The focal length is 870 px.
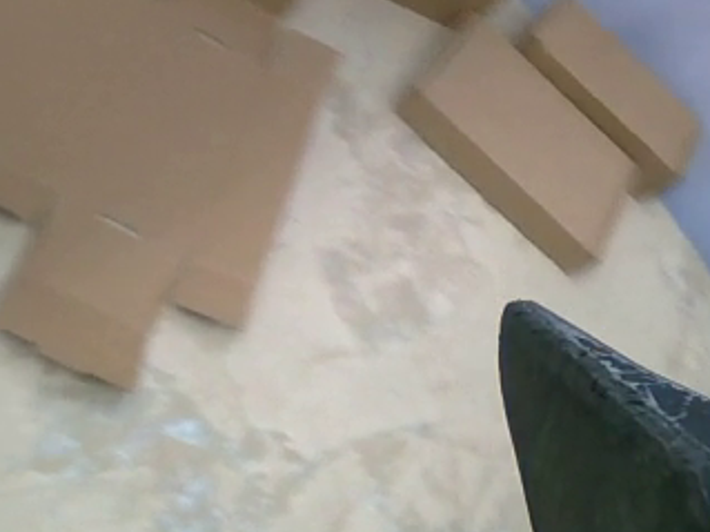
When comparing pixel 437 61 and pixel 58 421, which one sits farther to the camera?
pixel 437 61

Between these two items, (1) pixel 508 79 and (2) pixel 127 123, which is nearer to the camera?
(2) pixel 127 123

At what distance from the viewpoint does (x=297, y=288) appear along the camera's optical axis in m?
0.585

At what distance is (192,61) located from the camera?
0.610 meters

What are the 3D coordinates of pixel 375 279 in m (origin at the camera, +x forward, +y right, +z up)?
(0.622, 0.014, -0.008)

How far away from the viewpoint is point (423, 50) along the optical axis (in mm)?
749

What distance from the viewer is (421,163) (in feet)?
2.274

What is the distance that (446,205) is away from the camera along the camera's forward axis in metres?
0.689

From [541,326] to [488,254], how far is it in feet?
1.855

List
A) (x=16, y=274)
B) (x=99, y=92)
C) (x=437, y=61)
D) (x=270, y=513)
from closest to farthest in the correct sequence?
(x=16, y=274)
(x=270, y=513)
(x=99, y=92)
(x=437, y=61)

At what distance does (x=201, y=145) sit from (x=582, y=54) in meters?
0.382

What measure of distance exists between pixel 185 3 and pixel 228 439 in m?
0.321

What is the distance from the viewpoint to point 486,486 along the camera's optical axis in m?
0.607

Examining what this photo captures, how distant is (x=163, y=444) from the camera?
19.53 inches

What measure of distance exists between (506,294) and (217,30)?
0.987ft

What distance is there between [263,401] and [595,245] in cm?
32.1

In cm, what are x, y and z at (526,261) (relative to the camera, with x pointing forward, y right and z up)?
(71.2, 13.7, 0.5)

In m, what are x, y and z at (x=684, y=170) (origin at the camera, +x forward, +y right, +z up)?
(0.862, 0.321, 0.095)

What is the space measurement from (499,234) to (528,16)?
0.910ft

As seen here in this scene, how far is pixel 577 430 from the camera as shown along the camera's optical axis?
0.380 feet

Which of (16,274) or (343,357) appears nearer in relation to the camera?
(16,274)

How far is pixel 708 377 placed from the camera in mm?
777

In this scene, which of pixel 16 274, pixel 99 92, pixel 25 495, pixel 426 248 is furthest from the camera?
pixel 426 248
